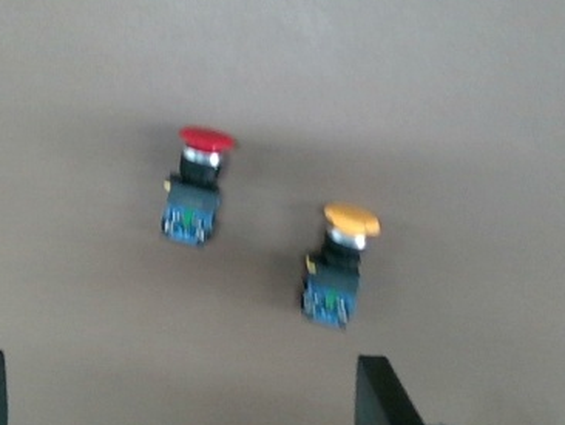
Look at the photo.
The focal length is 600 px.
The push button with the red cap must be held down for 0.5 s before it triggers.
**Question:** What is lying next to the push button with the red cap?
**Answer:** Another push button, with a yellow-orange cap, is lying next to it.

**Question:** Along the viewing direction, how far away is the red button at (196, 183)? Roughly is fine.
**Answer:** about 41 centimeters

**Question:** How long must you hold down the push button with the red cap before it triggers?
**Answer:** You must hold it down for 0.5 s.

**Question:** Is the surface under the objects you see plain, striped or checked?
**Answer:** Plain

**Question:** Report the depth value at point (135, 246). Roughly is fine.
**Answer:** about 45 centimeters

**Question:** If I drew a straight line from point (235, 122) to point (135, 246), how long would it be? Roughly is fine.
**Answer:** about 12 centimeters

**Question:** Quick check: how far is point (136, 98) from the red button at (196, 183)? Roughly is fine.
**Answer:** about 8 centimeters

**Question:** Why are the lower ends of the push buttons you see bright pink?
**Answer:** They aren't pink; the lower ends are mostly blue.

